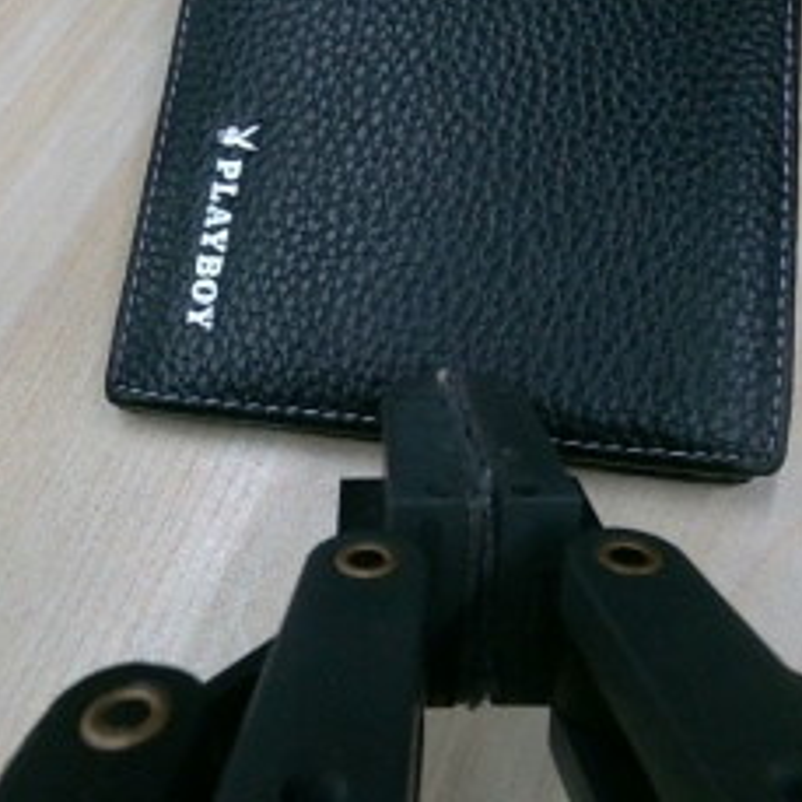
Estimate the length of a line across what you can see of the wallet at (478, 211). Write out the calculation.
True size ≈ 10.1 cm
Edge pixels: (144, 201), (791, 222)
Apparent size = sqrt((791 - 144)^2 + (222 - 201)^2) = 647 px
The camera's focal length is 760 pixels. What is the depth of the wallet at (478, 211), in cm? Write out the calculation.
Depth = focal length * true size / apparent size = 760 * 10.1 / 647 = 11.9 cm
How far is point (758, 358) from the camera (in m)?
0.109
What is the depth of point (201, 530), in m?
0.113
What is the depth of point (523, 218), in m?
0.117
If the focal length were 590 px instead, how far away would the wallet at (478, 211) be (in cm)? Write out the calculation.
Depth = focal length * true size / apparent size = 590 * 10.1 / 647 = 9.2 cm
